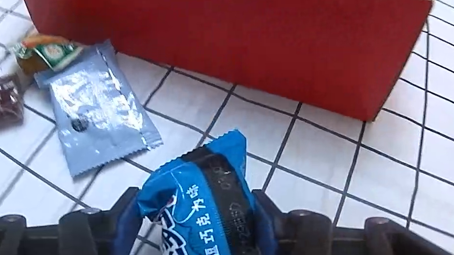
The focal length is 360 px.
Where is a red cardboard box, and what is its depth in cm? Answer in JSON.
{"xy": [320, 39], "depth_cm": 18.9}
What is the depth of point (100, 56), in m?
0.25
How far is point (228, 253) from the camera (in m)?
0.12
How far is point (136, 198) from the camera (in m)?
0.13
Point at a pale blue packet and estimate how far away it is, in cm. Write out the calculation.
Position in the image: (103, 124)
Edges: (56, 121), (133, 93)
Apparent size = sqrt((133 - 56)^2 + (121 - 93)^2) = 82 px
Physical size ≈ 5.5 cm
Distance from the camera = focal length * physical size / apparent size = 360 * 5.5 / 82 = 24.1 cm
